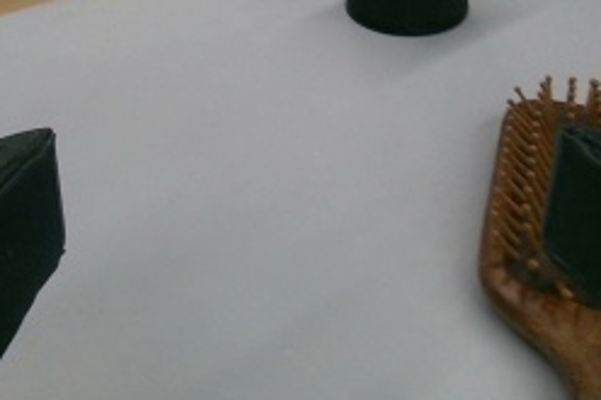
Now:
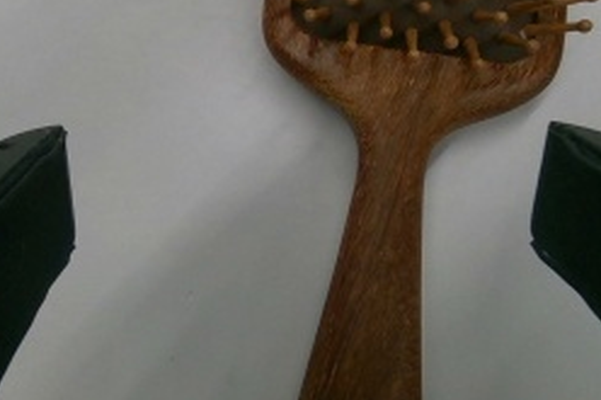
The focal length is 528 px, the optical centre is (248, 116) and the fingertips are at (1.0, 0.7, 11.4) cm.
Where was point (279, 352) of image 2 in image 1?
out of view
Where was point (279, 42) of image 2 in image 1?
[494, 285]
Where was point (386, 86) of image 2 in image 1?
[592, 337]
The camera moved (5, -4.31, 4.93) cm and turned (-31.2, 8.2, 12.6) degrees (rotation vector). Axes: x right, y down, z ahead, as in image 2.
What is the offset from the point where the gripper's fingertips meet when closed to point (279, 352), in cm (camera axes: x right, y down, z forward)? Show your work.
Match in image 1: out of view, so can't triangulate
Depth by eye ≈ 13.6 cm
Right of the camera = (x - centre x) * depth / focal length = (279 - 248) * 13.6 / 528 = 0.8 cm
Down from the camera = (y - centre y) * depth / focal length = (352 - 116) * 13.6 / 528 = 6.1 cm
From the fingertips = (right, down, depth) - fingertips = (0.8, 6.1, 13.6) - (1.0, 0.7, 11.4) = (-0.2, 5.4, 2.2) cm
Between the fingers? no
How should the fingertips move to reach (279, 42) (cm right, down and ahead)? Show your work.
Match in image 1: (494, 285)
Lens distortion: small
Corrected for the turn = (494, 285) rotated by (31.2, -8.2, -12.6) degrees = (405, -57)
Shift in x = 405 - 279 = 126 px
Pixels from centre = 405 - 248 = 157 px
Depth = (focal length * move right - pixels from centre * move ahead) / shift = (528 * 5 - 157 * 4.93) / 126 = (2640 - 774.01) / 126 = 1865.99 / 126 = 14.8 cm
Right of the camera = (x - centre x) * depth / focal length = (279 - 248) * 14.8 / 528 = 0.9 cm
Down from the camera = (y - centre y) * depth / focal length = (42 - 116) * 14.8 / 528 = -2.1 cm
From the fingertips = (right, down, depth) - fingertips = (0.9, -2.1, 14.8) - (1.0, 0.7, 11.4) = (-0.1, -2.8, 3.4) cm
Between the fingers? no
